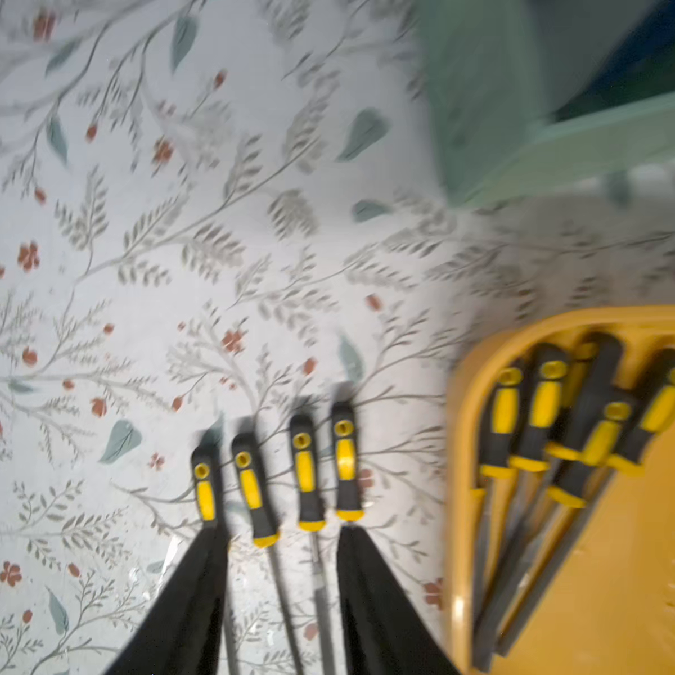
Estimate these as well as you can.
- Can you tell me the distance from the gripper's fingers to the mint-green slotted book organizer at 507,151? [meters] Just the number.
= 0.146
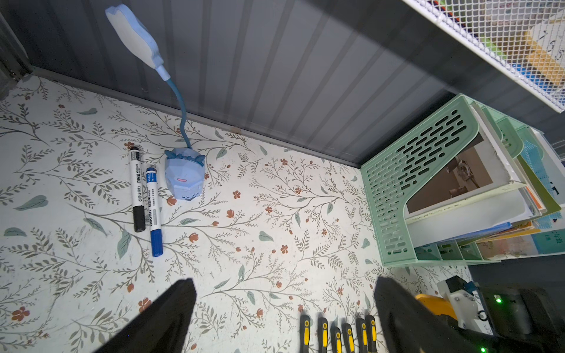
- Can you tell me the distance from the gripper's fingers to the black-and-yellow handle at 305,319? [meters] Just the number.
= 0.310
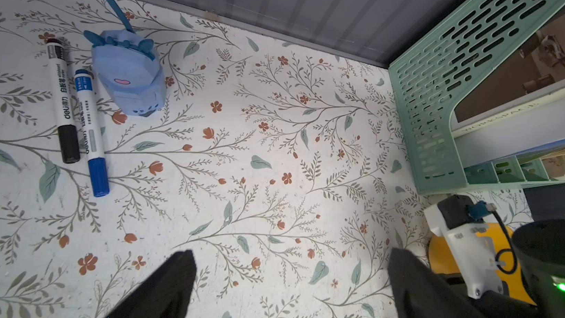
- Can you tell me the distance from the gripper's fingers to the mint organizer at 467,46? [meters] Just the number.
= 0.411
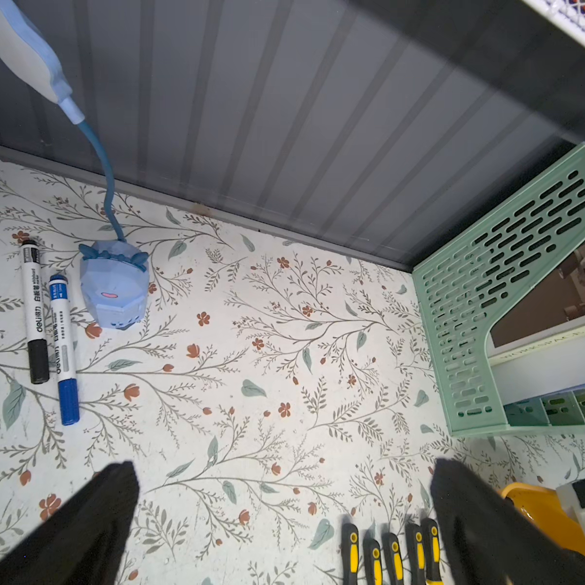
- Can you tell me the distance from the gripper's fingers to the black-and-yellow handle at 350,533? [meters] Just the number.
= 0.325
